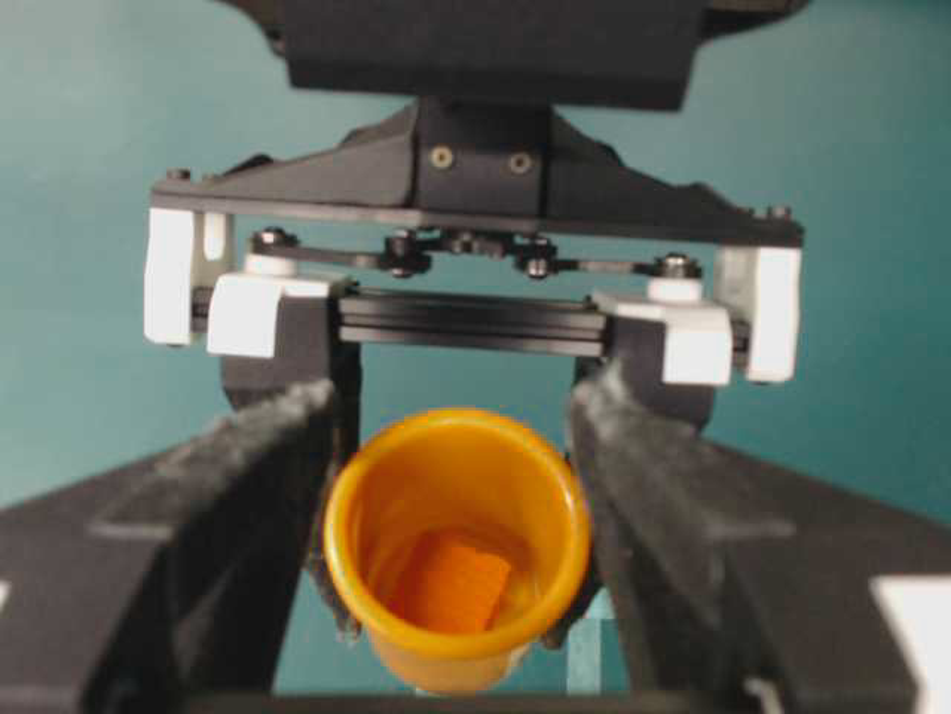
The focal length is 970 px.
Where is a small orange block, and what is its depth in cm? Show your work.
Pixel: (450, 586)
Opposite edges: (408, 566), (495, 608)
Size in the image = √((495 - 408)² + (608 - 566)²) = 97 px
Physical size ≈ 1.7 cm
Distance from the camera = focal length · physical size / size in the image = 970 · 1.7 / 97 = 17.0 cm
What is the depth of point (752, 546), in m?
0.09
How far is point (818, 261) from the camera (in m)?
0.45
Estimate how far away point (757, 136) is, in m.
0.49
